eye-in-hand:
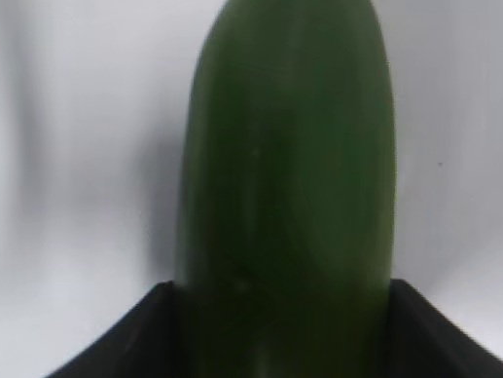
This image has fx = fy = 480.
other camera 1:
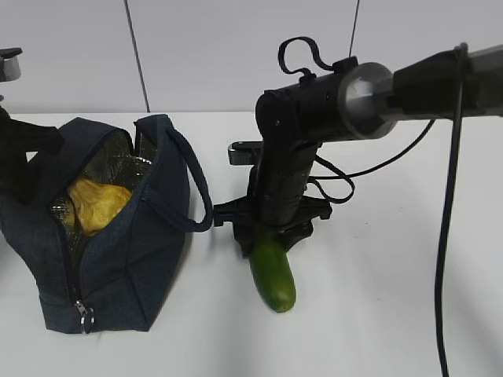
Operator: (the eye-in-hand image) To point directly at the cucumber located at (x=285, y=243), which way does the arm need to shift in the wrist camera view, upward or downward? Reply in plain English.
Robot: Head up to aim at the cucumber located at (x=285, y=243).
